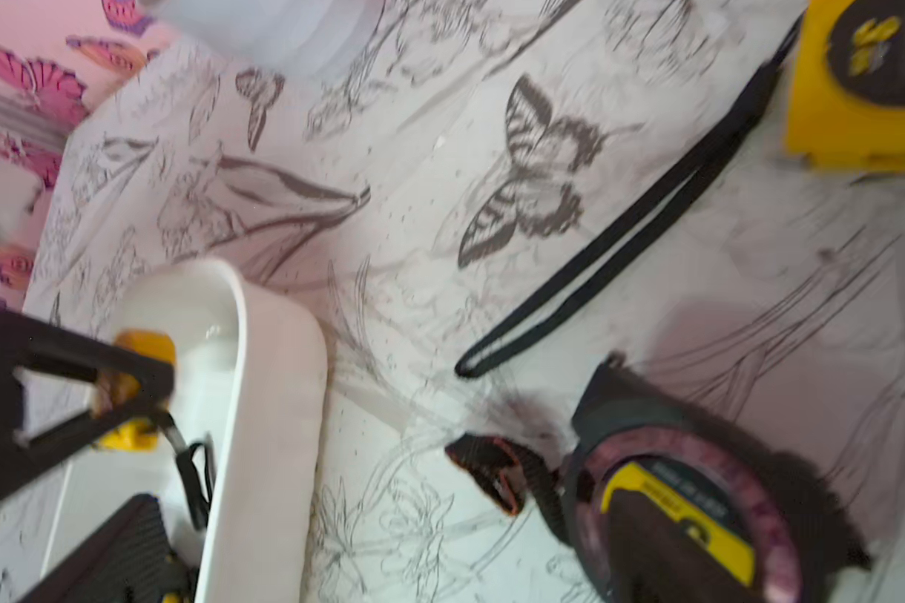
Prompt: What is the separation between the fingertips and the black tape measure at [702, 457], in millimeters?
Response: The black tape measure at [702, 457] lies roughly 86 mm from the fingertips.

